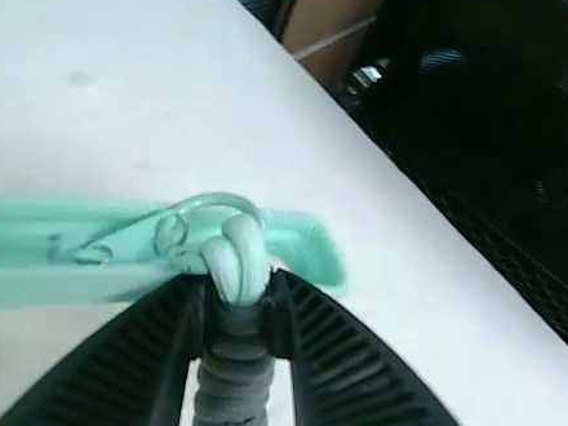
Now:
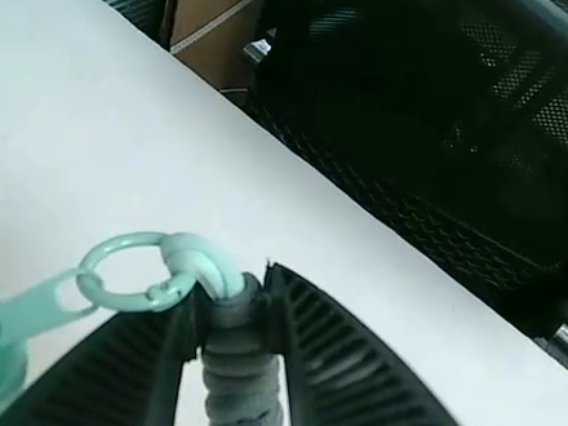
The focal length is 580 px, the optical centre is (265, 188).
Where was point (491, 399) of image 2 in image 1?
out of view
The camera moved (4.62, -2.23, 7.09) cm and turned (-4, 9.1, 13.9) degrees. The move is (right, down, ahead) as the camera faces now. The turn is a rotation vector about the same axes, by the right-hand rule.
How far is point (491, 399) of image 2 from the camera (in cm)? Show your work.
Match in image 1: out of view, so can't triangulate
Estimated depth ≈ 38.0 cm
